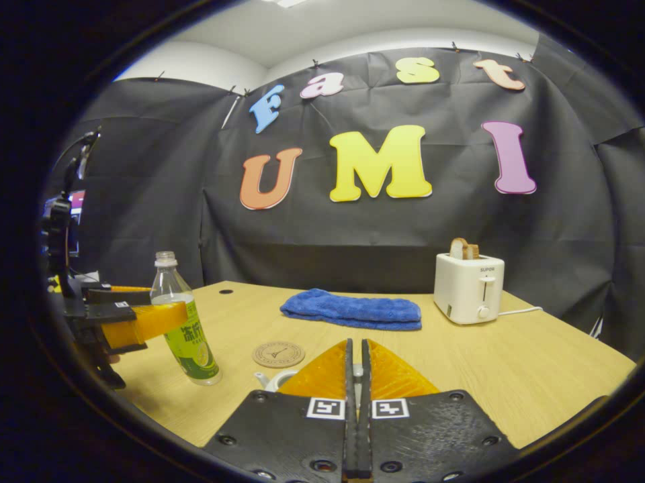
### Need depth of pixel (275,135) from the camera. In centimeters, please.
about 95.0 centimeters

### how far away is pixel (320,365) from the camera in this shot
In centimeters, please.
about 10.6 centimeters

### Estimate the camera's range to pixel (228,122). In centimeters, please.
about 109.4 centimeters

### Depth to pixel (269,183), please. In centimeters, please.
about 91.7 centimeters

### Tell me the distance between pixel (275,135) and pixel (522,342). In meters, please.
about 1.257 meters

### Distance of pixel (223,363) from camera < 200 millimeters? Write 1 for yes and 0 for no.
0

